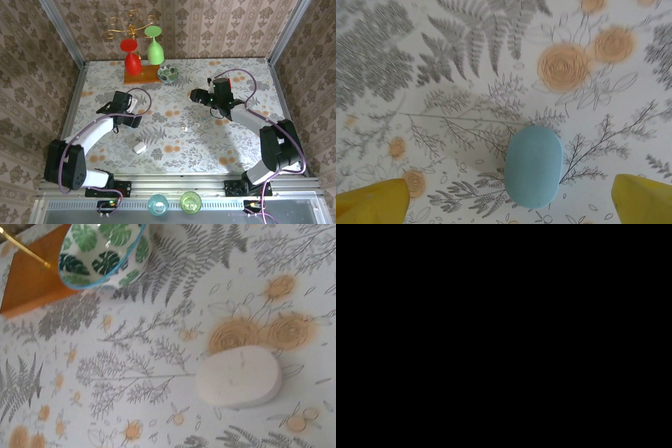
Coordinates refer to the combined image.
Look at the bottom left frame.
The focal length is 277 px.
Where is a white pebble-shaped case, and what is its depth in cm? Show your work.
Pixel: (238, 376)
Edge pixels: (195, 383), (282, 371)
Size in the image = sqrt((282 - 195)^2 + (383 - 371)^2) = 88 px
Real size ≈ 6.0 cm
Distance = focal length * real size / size in the image = 277 * 6.0 / 88 = 18.9 cm
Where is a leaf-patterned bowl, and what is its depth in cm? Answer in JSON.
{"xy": [105, 239], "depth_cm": 33.2}
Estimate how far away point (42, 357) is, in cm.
37.3
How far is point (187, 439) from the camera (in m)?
0.225
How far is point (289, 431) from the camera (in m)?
0.186
